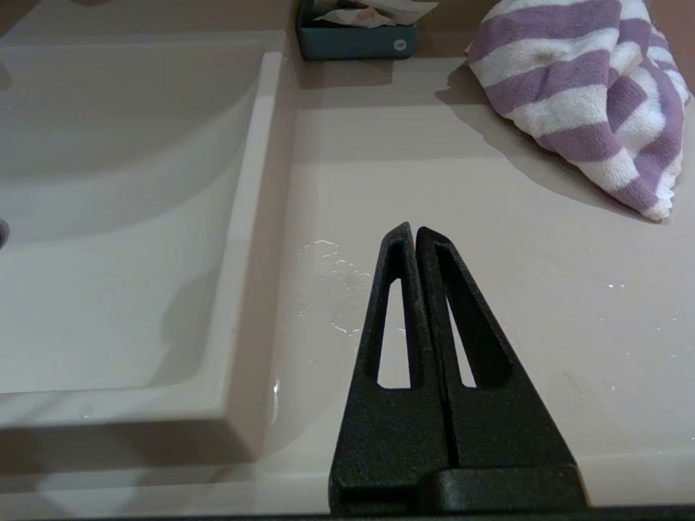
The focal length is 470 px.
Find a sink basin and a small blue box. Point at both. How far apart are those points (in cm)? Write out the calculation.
Sink basin: at (100, 149), depth ≈ 41.3 cm
Small blue box: at (329, 40), depth ≈ 42.9 cm
Difference in the image plane ≈ 22.6 cm
Depth difference = 42.9 - 41.3 = 1.6 cm
Straight-line distance = sqrt(difference in the image plane^2 + depth difference^2) = sqrt(22.6^2 + 1.6^2) = 22.7 cm
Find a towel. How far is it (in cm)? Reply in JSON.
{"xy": [573, 67], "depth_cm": 32.4}
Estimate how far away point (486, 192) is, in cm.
35.1
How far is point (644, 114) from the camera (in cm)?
33.1
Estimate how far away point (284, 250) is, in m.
0.324
